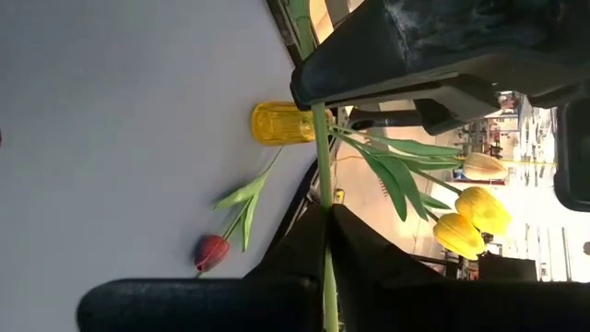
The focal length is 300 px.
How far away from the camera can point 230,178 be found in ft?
1.313

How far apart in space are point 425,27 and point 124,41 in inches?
11.28

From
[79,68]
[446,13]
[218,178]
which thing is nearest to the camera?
[446,13]

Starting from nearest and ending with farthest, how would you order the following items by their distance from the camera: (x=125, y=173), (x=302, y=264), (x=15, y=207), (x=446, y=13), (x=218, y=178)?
(x=302, y=264), (x=446, y=13), (x=15, y=207), (x=125, y=173), (x=218, y=178)

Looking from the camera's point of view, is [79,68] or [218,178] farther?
[218,178]

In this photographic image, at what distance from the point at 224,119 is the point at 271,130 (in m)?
0.069

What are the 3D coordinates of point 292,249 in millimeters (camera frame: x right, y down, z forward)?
(-2, 19, 71)

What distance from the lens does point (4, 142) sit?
21.2cm

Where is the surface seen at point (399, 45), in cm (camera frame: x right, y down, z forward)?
(3.0, -3.7, 9.1)

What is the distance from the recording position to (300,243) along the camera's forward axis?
7.4cm

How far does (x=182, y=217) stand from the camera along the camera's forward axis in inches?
13.37

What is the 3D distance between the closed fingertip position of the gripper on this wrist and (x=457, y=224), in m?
0.216

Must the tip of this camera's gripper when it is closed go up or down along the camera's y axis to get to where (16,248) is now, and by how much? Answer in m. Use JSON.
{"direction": "down", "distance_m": 0.040}

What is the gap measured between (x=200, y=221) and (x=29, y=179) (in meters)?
0.171

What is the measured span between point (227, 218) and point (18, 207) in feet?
0.705

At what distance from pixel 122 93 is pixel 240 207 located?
0.669ft

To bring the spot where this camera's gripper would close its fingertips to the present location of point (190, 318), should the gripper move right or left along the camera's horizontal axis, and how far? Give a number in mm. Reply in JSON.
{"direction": "left", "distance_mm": 24}

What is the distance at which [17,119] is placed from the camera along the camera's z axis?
21.7 centimetres

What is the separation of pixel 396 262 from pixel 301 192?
47.4 cm

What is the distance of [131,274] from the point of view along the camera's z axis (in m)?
0.292

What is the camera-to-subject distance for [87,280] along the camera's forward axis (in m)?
0.259

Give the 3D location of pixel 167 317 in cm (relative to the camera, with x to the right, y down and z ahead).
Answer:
(-1.6, 1.9, 3.7)

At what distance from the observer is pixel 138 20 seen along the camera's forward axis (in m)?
0.288

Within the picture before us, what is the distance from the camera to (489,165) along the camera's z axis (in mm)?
339

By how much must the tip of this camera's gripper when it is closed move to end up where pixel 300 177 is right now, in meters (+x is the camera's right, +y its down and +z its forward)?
(-0.010, -0.002, 0.439)

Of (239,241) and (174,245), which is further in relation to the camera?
(239,241)

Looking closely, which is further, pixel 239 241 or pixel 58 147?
pixel 239 241
